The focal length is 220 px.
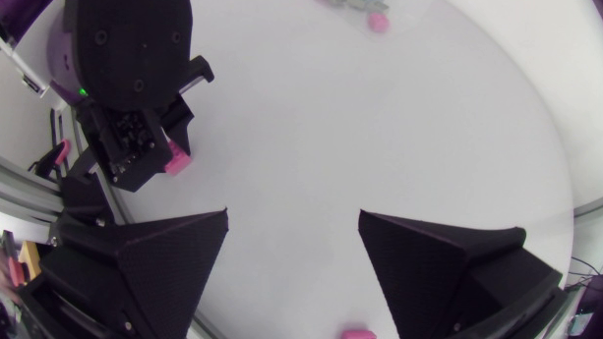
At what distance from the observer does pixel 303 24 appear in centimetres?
32.2

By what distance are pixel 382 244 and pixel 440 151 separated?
244 millimetres

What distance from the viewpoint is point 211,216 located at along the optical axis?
0.09 m

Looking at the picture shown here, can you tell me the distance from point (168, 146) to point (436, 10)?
643 mm

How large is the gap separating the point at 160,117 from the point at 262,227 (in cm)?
14.6

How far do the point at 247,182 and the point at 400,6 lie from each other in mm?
318

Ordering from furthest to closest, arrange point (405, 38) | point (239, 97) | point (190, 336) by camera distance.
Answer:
point (405, 38)
point (239, 97)
point (190, 336)

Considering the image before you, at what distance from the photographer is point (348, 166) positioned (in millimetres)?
250

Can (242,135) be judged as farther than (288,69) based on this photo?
No

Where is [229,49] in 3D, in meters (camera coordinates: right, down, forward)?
(-0.110, -0.184, 0.297)

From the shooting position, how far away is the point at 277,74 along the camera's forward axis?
0.28 m

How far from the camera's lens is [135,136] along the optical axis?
0.11 meters

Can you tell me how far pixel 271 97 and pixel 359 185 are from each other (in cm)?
15.2

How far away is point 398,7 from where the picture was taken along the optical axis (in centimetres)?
23.5

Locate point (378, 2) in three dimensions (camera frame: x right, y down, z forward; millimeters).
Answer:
(116, -244, 248)

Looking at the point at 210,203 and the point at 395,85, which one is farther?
the point at 395,85

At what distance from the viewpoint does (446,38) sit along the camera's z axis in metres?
0.35

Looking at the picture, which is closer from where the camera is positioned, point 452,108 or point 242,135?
point 242,135

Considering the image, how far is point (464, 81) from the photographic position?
31.1 cm

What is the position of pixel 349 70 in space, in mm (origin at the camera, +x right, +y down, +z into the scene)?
(70, -142, 293)

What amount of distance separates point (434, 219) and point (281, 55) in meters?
0.30

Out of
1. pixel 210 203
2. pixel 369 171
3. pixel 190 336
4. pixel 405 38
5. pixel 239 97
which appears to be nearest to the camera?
pixel 190 336

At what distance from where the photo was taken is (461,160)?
26.2 cm
